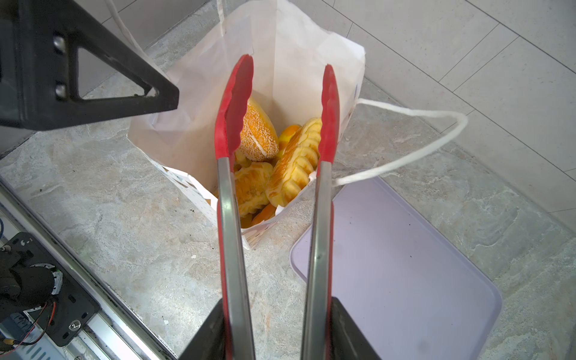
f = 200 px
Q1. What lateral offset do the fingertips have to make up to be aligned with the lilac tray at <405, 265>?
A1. 0.268 meters right

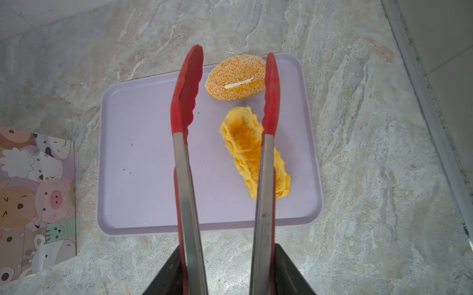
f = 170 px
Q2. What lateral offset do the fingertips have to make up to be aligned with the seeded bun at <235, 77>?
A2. 0.015 meters right

